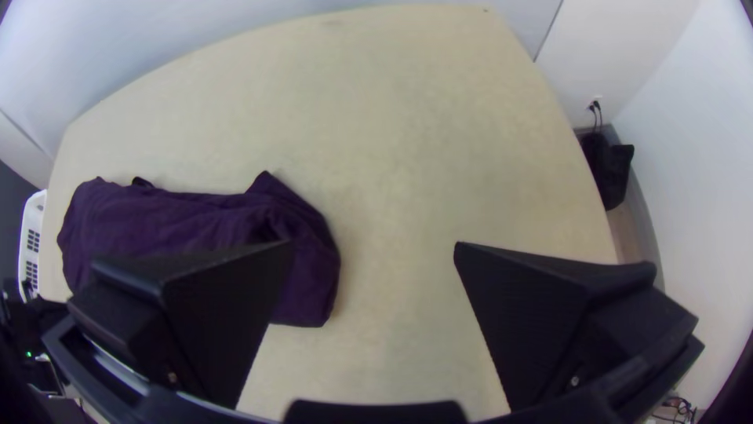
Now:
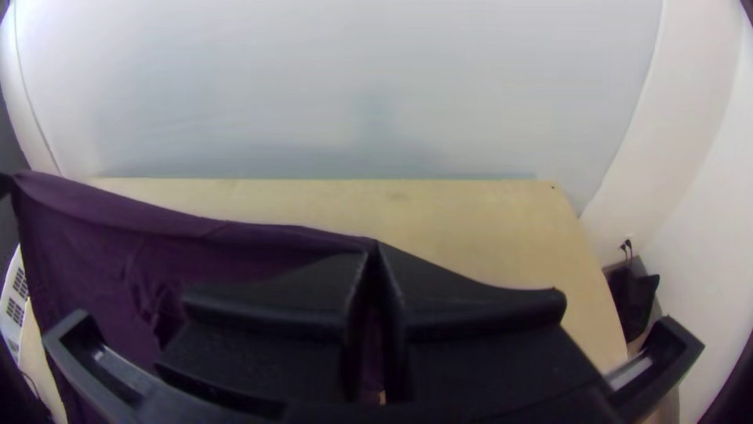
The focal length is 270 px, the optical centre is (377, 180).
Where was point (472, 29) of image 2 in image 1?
out of view
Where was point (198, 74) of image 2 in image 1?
out of view
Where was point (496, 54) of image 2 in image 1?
out of view
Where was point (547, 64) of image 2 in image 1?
out of view
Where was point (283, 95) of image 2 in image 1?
out of view
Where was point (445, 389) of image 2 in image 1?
on the gripper
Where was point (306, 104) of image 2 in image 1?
out of view
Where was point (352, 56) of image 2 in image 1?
out of view
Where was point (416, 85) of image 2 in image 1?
out of view
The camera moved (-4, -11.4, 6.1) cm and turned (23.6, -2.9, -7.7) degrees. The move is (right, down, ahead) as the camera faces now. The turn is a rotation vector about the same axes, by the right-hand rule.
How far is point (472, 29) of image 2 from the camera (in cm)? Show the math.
Same point in image 1: out of view, so can't triangulate
Depth by eye: about 33.5 cm
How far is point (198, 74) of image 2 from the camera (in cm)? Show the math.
Same point in image 1: out of view, so can't triangulate
Depth by eye: about 34.3 cm
